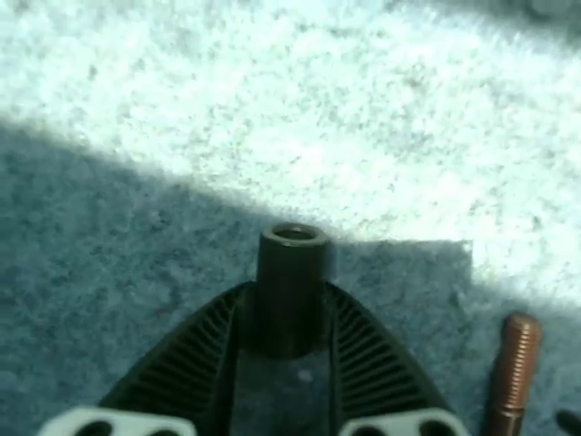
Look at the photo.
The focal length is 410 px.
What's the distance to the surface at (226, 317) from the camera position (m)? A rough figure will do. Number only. 0.11
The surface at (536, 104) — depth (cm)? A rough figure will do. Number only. 10
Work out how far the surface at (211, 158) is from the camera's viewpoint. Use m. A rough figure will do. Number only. 0.11
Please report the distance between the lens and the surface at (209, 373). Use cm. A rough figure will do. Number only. 9
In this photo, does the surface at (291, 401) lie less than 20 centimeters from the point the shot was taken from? yep
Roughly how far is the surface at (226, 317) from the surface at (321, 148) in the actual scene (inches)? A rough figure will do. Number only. 2
